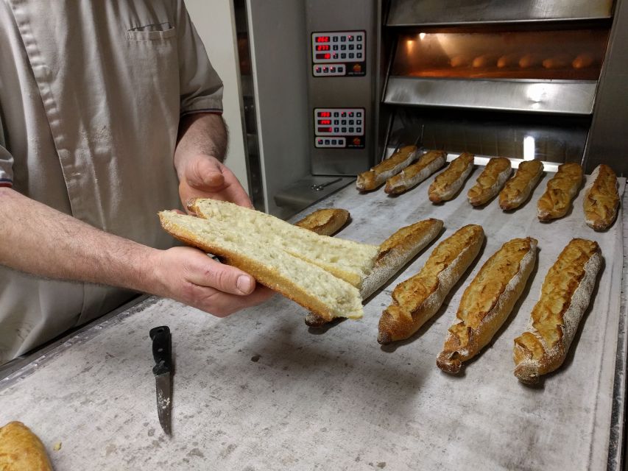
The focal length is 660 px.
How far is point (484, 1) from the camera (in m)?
1.830
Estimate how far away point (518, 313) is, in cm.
126.1
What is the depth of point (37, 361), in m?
1.141
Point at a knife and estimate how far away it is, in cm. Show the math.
Location: (163, 374)
Opposite edges: (160, 326), (166, 434)
Apparent size = √((166 - 160)² + (434 - 326)²) = 108 px
Actual size ≈ 18.0 cm
Distance = focal length · actual size / apparent size = 660 · 18.0 / 108 = 110.0 cm
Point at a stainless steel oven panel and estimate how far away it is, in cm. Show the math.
Location: (494, 94)
Opposite edges: (386, 91), (594, 97)
Apparent size = √((594 - 386)² + (97 - 91)²) = 208 px
Actual size ≈ 58.8 cm
Distance = focal length · actual size / apparent size = 660 · 58.8 / 208 = 186.6 cm
